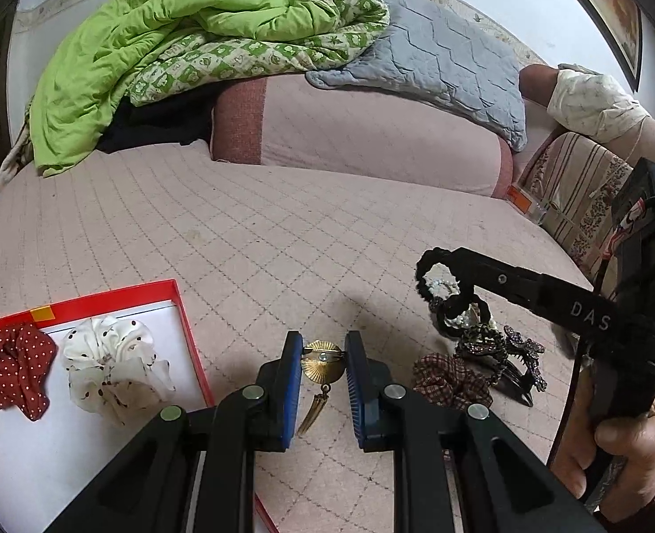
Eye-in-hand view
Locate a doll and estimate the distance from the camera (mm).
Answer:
This image doesn't seem to have a doll in it.
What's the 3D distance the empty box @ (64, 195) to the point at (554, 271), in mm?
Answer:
I can't answer that: there isn't an empty box in the photo.
Looking at this photo, what's the depth of the pink bolster @ (371, 128), in mm?
Answer:
Approx. 496 mm.
camera to the point at (470, 373) distance pls
In mm, please.
Answer:
Approx. 185 mm.
Would you say the bed @ (283, 239) sits under 100 mm away from the camera? Reply YES or NO.
Answer:
NO.
How far is the point at (149, 83) from where the picture was taken, in mm?
Answer:
Approx. 350 mm.
Can you tell how far the red box @ (185, 323) is from the camera, in mm?
Answer:
Approx. 168 mm.
